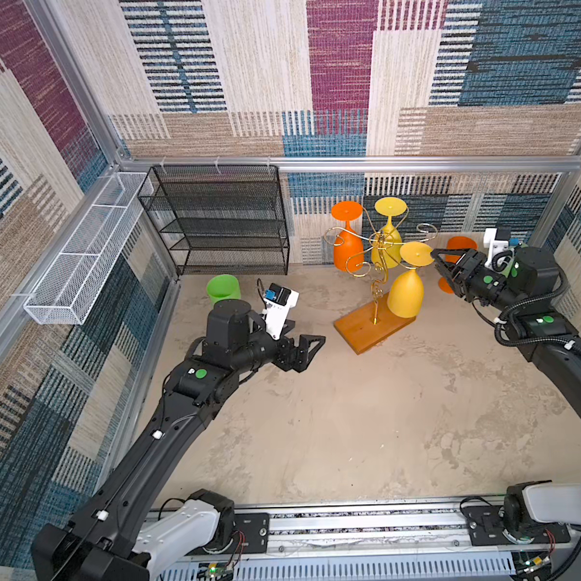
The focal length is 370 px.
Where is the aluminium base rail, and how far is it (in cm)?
(414, 543), 73.9 cm
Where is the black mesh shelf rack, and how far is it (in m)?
(214, 220), 1.130 m
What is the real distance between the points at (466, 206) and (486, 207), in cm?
6.1
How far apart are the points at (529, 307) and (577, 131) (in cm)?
63.3
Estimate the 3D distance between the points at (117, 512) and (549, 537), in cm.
78.4
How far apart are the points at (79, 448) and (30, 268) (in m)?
0.396
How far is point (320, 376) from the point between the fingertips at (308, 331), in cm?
27.9
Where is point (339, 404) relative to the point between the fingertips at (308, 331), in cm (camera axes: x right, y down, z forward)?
6.4, 20.0, 19.9
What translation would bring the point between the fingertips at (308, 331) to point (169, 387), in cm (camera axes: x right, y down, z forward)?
-17.4, 5.7, -23.1
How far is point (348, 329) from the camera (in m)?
1.058
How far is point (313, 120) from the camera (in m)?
0.902
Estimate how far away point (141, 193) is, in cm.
87.7
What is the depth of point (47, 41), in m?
0.732
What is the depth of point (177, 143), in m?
0.930
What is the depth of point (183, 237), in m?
1.130
